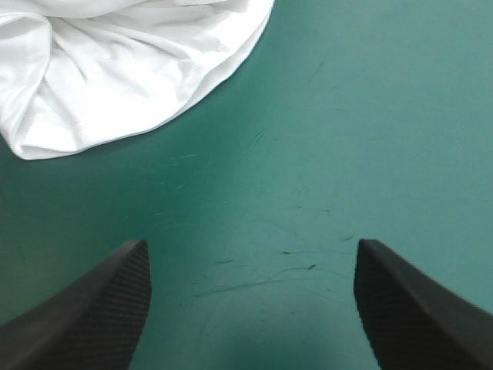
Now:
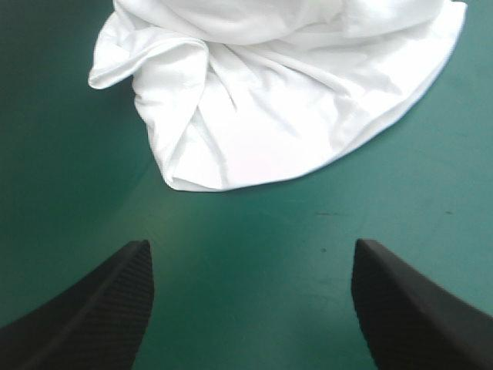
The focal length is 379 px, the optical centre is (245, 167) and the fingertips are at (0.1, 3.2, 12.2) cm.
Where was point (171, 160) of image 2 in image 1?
[18, 131]
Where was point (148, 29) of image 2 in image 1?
out of view
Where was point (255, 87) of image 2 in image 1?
[103, 58]
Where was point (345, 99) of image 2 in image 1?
[186, 60]
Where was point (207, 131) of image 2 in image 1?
[57, 100]
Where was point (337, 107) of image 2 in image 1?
[180, 69]
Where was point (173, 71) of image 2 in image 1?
[13, 45]
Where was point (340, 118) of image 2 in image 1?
[183, 76]
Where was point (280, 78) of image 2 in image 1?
[127, 49]
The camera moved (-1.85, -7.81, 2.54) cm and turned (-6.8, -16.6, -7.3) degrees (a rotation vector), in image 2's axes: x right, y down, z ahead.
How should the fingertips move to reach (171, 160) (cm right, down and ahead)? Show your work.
Match in image 1: (18, 131)
Lens distortion: small
Without the rotation = (18, 131) rotated by (6.8, 16.6, 7.3) degrees = (153, 72)
Shift in y = 72 - 160 = -88 px
Pixels from centre = 72 - 167 = -95 px
Depth = (focal length · move down - pixels from centre · move ahead) / shift = (379 · (-7.81) - (-95) · 2.54) / (-88) = (-2959.99 - (-241.3)) / (-88) = -2718.69 / (-88) = 30.9 cm
Right of the camera = (x - centre x) · depth / focal length = (171 - 245) · 30.9 / 379 = -6.0 cm
Down from the camera = (y - centre y) · depth / focal length = (160 - 167) · 30.9 / 379 = -0.6 cm
From the fingertips = (right, down, depth) - fingertips = (-6.0, -0.6, 30.9) - (0.1, 3.2, 12.2) = (-6.1, -3.8, 18.7) cm
Between the fingers? no
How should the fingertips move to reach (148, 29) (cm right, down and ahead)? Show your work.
Match in image 1: out of view, so can't triangulate
Depth ≈ 31.9 cm
Right of the camera = (x - centre x) · depth / focal length = (148 - 245) · 31.9 / 379 = -8.2 cm
Down from the camera = (y - centre y) · depth / focal length = (29 - 167) · 31.9 / 379 = -11.6 cm
From the fingertips = (right, down, depth) - fingertips = (-8.2, -11.6, 31.9) - (0.1, 3.2, 12.2) = (-8.3, -14.8, 19.7) cm
Between the fingers? no
